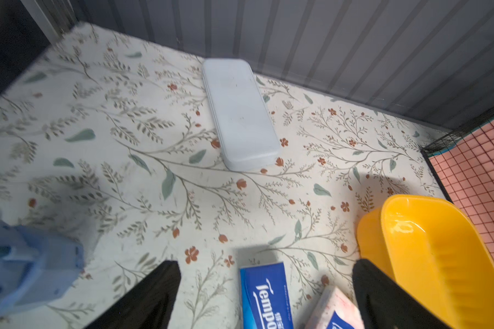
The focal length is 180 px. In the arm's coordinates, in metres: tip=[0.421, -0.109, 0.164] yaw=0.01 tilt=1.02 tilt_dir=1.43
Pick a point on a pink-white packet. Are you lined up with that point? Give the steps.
Pink-white packet: pixel (333, 303)
Spot straight below the gripper: (234, 276)
Error right in the picture: about 0.112 m
Error up in the picture: about -0.026 m
Picture right, in the arm's axes = (cos(yaw), sin(yaw)) = (cos(0.01), sin(0.01)) = (1.000, 0.010)
Picture up, in the arm's axes = (-sin(yaw), cos(yaw)) = (-0.010, 1.000)
Move = error right * picture right + error up * picture up = 0.112 * (1.000, 0.010) + (-0.026) * (-0.010, 1.000) = (0.112, -0.025) m
Target = tip + move = (0.421, -0.109) + (0.112, -0.025) = (0.533, -0.134) m
Distance to move = sqrt(0.112^2 + (-0.025)^2) = 0.115 m
Lined up (within 0.02 m)? 0.115 >= 0.02, so no
